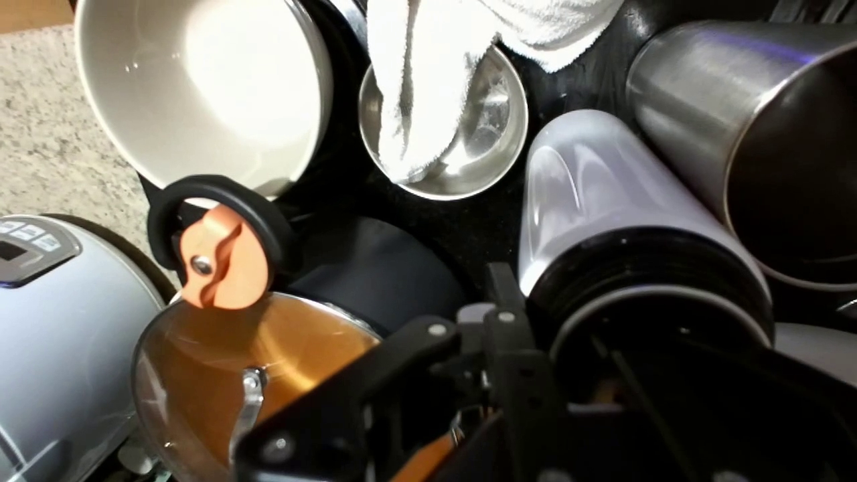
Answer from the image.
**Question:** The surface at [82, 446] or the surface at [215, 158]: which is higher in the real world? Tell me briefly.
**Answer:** The one that's higher is the surface at [82, 446].

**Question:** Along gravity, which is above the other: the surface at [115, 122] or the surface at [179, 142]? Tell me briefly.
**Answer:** The one that's higher is the surface at [115, 122].

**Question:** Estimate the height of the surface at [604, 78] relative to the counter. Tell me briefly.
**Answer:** Relative to the counter, the height of the surface at [604, 78] is 0 millimeters.

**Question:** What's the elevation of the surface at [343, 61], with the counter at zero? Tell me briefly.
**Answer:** Relative to the counter, the height of the surface at [343, 61] is 26 millimeters.

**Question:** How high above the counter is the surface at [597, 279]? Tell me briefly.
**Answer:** The surface at [597, 279] is 229 millimeters above the counter.

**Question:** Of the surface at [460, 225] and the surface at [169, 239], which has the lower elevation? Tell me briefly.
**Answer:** The one that's lower is the surface at [460, 225].

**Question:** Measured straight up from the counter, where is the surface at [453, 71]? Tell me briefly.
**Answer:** Relative to the counter, the height of the surface at [453, 71] is 65 millimeters.

